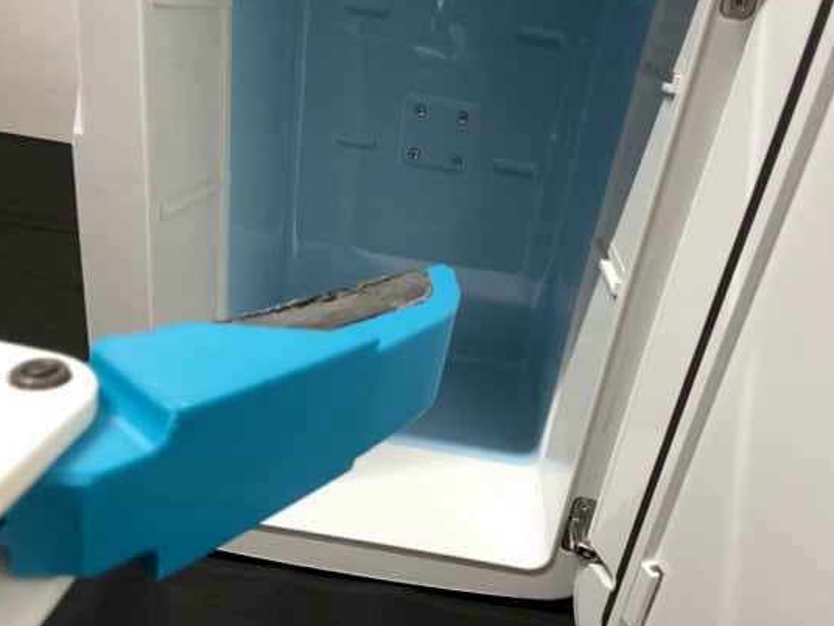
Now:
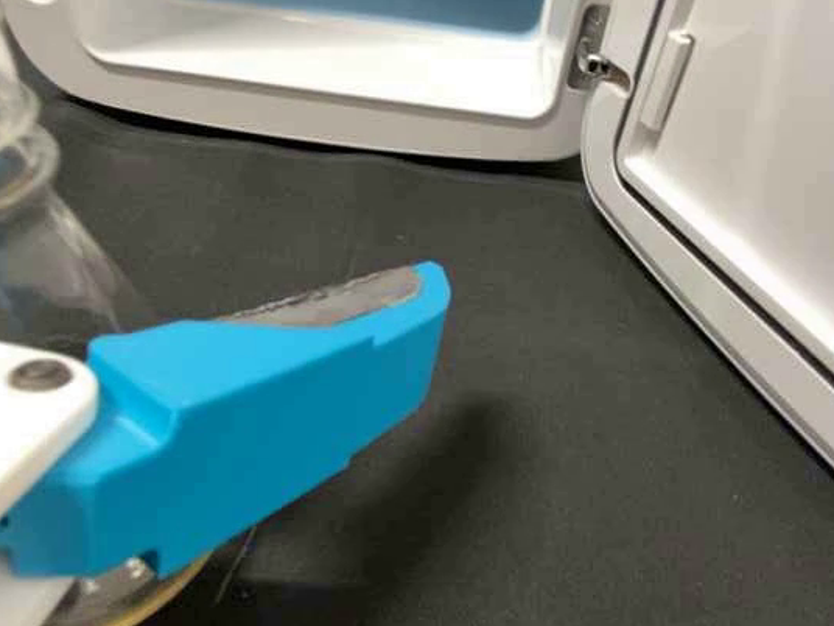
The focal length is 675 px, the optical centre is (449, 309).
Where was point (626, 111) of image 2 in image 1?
[610, 602]
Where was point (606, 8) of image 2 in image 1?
[593, 501]
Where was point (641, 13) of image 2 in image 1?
[619, 531]
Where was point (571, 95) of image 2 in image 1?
[565, 555]
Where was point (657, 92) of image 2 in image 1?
[634, 604]
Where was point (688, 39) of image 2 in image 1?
[657, 572]
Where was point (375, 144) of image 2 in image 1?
[394, 579]
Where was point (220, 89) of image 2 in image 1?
[267, 531]
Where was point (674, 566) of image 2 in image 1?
out of view
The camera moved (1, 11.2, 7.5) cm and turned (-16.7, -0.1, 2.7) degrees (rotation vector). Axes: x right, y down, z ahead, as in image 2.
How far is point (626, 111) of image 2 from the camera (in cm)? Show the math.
In image 1: (610, 602)
Lens distortion: small
Corrected for the turn = (610, 602) rotated by (16.7, 0.1, -2.7) degrees = (607, 382)
Disparity in y = 382 - 111 = 271 px
Pixels from centre = 382 - 309 = 73 px
Depth = (focal length * move down - pixels from centre * move ahead) / disparity = (675 * 11.2 - 73 * 7.5) / 271 = (7560 - 547.5) / 271 = 7012.5 / 271 = 25.9 cm
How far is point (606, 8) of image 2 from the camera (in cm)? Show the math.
In image 1: (593, 501)
Lens distortion: small
Corrected for the turn = (593, 501) rotated by (16.7, 0.1, -2.7) degrees = (593, 293)
Disparity in y = 293 - 8 = 285 px
Pixels from centre = 293 - 309 = -16 px
Depth = (focal length * move down - pixels from centre * move ahead) / disparity = (675 * 11.2 - (-16) * 7.5) / 285 = (7560 - (-120)) / 285 = 7680 / 285 = 26.9 cm
